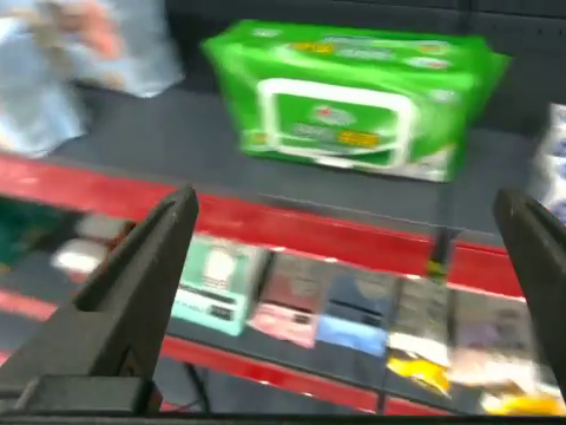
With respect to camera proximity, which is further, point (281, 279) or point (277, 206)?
point (281, 279)

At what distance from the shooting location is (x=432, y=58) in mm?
267

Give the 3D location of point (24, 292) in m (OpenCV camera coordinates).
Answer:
(-0.490, 0.152, 0.788)

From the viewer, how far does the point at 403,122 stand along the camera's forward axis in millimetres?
276

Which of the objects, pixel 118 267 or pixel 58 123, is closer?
pixel 118 267

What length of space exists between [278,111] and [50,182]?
24.8cm

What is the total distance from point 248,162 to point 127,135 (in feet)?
0.44

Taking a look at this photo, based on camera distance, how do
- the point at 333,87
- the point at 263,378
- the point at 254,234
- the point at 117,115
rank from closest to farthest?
1. the point at 333,87
2. the point at 254,234
3. the point at 117,115
4. the point at 263,378

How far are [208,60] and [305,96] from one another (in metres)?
0.26

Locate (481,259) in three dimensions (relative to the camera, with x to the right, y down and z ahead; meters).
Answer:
(0.147, 0.035, 0.280)

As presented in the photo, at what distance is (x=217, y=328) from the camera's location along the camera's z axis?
690 millimetres

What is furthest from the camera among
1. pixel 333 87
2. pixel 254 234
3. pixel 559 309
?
pixel 254 234

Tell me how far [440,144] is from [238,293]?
481mm

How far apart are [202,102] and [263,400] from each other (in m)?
0.79

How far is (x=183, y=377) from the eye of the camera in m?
1.01

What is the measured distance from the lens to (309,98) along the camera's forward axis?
0.943ft

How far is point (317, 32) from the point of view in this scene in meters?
0.31

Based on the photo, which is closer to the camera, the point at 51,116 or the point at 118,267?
the point at 118,267

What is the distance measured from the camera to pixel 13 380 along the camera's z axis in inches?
2.72

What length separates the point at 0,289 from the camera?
0.81m

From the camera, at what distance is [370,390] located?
61.5cm

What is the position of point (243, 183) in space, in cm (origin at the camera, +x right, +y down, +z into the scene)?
(-3.3, -2.5, 34.3)

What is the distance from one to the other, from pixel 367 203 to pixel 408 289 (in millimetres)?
413
